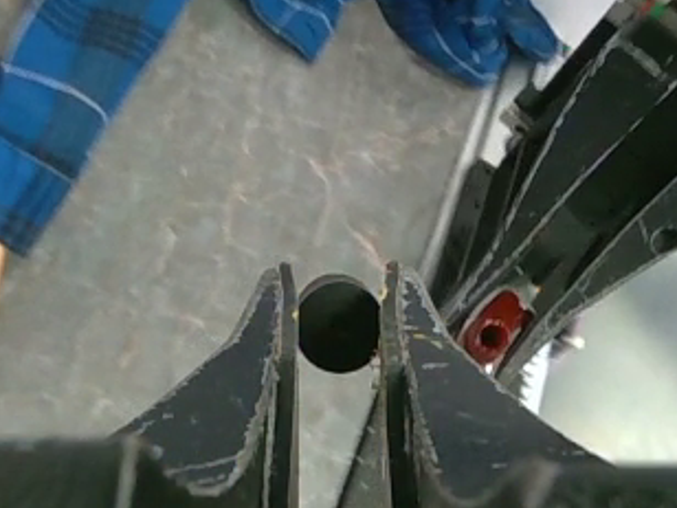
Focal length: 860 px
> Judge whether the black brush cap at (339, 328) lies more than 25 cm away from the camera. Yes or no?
no
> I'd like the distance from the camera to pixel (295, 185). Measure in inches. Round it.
Its depth is about 26 in.
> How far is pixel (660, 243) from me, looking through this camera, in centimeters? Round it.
It's about 26 cm away.
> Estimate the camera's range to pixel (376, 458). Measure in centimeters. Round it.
Close to 61 cm.
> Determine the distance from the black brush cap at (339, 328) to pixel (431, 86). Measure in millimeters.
Just about 647 mm.
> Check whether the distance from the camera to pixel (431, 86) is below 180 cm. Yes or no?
yes
